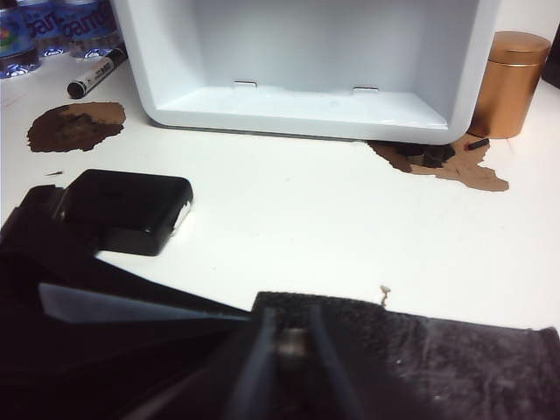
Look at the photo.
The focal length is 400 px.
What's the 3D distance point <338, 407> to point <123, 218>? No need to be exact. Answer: That's roughly 17 centimeters.
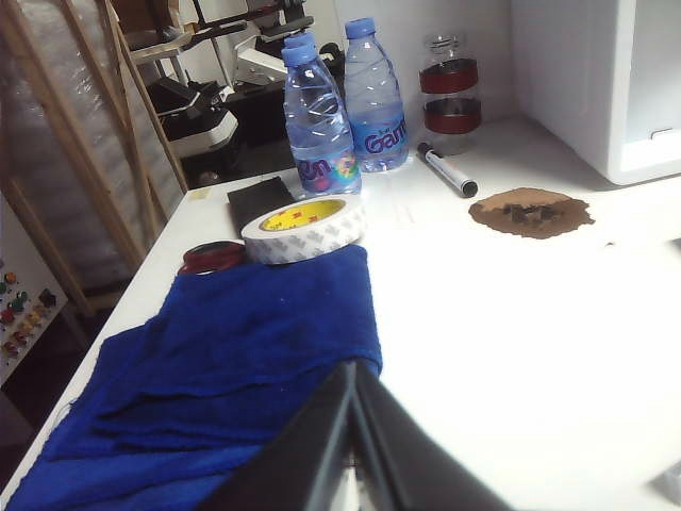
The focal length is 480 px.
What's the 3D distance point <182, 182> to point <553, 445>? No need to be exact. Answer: That's roughly 141 centimeters.
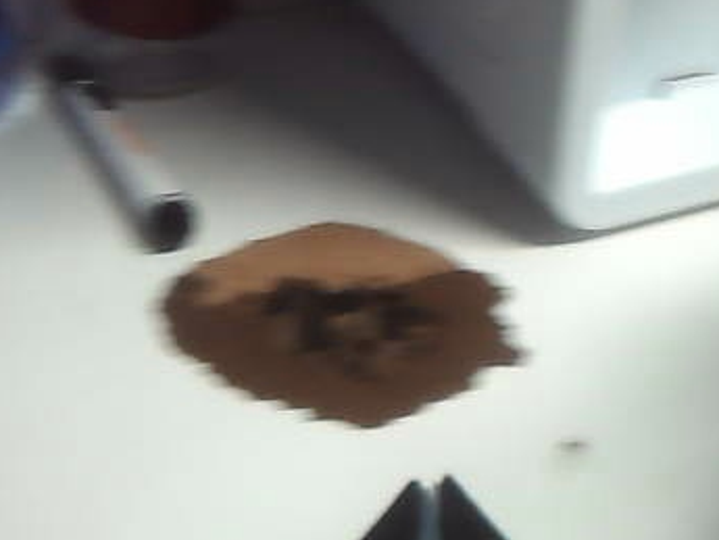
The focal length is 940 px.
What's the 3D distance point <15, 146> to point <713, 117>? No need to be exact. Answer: That's roughly 25 centimeters.
